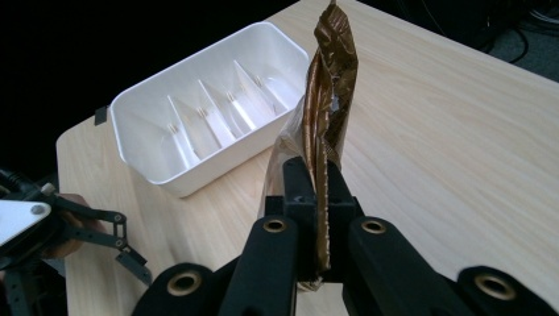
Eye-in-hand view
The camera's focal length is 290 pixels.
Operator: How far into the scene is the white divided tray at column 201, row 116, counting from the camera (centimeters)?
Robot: roughly 44 centimeters
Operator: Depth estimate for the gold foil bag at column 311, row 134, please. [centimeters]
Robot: roughly 9 centimeters
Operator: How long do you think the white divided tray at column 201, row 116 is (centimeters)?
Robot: roughly 24 centimeters
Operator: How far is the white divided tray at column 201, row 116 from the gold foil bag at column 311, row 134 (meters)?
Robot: roughly 0.37 meters
